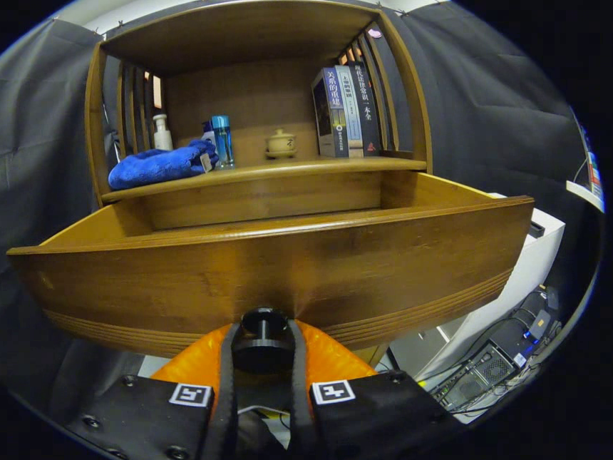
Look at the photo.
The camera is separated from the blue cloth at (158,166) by 29.4 centimeters.
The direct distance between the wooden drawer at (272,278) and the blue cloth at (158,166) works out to 30.1 centimeters.
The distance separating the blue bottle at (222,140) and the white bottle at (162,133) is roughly 16.1 centimeters.
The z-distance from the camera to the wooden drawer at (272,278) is 12.8 centimeters.
